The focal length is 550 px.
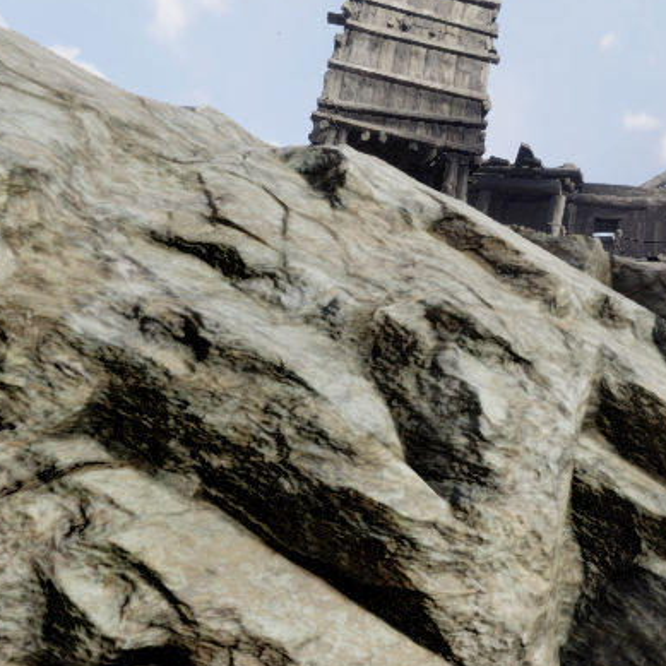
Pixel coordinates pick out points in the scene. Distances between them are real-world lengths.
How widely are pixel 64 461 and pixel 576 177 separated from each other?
17.3m

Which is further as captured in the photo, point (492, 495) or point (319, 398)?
point (492, 495)

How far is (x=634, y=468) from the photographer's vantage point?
144 inches

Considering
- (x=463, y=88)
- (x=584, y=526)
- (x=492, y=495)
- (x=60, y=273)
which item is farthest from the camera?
(x=463, y=88)

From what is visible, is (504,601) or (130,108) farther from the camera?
(130,108)

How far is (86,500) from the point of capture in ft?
7.74

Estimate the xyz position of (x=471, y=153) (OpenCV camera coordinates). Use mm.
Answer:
(3016, -3949, 11584)

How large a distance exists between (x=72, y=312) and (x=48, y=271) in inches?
10.5

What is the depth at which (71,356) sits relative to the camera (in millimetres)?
2526

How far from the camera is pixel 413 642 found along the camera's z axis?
2704mm

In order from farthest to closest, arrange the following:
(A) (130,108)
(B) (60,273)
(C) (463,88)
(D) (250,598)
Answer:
(C) (463,88)
(A) (130,108)
(B) (60,273)
(D) (250,598)

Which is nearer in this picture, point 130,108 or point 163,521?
point 163,521

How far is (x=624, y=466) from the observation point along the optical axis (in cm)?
362

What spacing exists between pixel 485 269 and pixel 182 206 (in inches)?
85.0

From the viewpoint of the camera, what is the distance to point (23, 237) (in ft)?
8.35

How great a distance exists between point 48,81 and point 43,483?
2.40m

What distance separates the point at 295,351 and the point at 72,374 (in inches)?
41.0

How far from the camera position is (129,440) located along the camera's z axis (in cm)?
258

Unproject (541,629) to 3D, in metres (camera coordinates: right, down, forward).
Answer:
(1.06, 1.49, 2.97)

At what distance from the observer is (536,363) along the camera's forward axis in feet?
10.6

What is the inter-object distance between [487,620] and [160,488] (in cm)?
164

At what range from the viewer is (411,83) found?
38.4 feet

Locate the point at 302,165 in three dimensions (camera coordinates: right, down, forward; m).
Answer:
(-0.25, -1.38, 4.34)
